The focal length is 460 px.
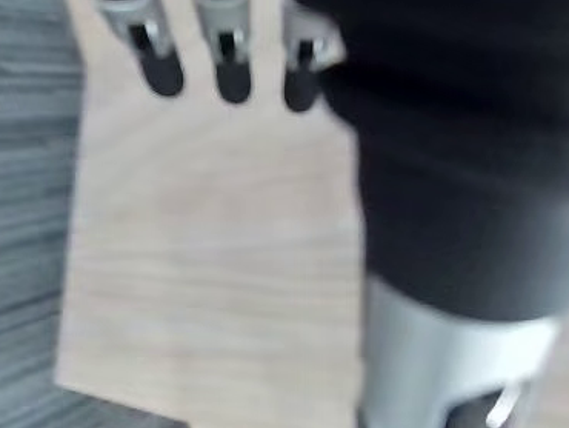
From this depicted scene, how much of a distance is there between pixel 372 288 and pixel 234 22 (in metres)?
0.097

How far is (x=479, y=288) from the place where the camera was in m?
0.062

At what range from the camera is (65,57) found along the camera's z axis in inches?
26.62

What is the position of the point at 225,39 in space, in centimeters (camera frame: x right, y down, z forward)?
(-1.9, -5.6, 14.6)

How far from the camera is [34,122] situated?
2.080 ft

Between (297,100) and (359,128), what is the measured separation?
0.125 meters

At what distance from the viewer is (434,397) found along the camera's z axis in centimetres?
7.3

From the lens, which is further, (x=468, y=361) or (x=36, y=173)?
(x=36, y=173)

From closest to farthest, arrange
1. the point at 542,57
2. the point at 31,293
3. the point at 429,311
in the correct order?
the point at 542,57 < the point at 429,311 < the point at 31,293

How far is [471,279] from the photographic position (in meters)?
0.061

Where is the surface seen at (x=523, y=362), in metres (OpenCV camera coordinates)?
(0.035, 0.021, 0.067)

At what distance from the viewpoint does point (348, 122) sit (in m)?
0.064

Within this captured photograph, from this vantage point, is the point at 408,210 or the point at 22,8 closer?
the point at 408,210

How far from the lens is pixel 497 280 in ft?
0.198

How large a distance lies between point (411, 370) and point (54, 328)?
640 millimetres

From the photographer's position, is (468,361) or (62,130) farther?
(62,130)

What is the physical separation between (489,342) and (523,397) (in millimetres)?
14

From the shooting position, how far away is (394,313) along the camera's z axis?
7.2 cm

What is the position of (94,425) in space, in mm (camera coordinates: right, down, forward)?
(-251, 278, 632)

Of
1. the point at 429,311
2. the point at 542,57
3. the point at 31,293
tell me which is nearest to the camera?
the point at 542,57

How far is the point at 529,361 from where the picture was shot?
68mm
